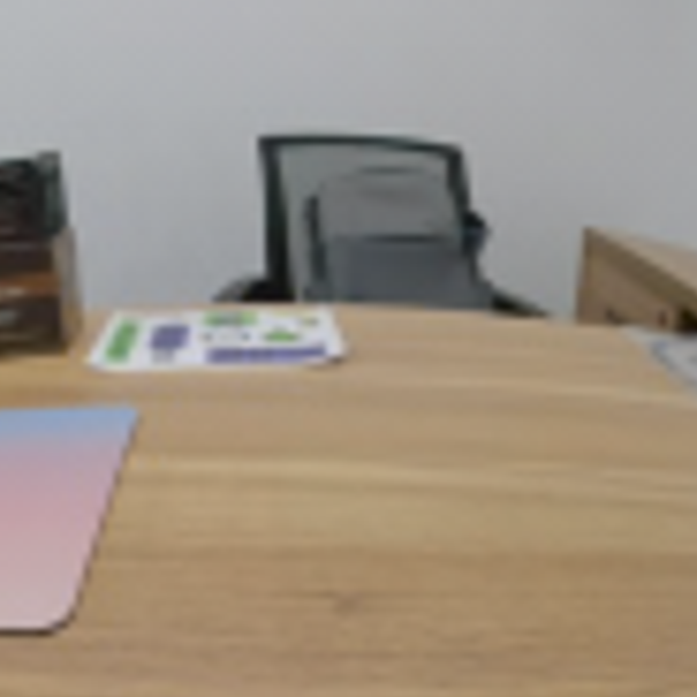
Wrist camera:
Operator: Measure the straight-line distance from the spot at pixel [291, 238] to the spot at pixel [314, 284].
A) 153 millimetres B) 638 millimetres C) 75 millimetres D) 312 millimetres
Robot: A
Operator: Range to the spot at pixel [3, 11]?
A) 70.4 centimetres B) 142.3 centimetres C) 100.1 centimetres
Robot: B
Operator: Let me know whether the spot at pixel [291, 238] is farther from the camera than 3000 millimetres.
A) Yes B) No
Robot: B
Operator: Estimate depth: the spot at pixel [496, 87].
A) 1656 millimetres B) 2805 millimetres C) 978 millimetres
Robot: A
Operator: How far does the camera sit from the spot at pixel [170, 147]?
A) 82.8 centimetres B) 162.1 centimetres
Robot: B
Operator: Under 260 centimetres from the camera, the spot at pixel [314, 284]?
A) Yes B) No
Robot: A
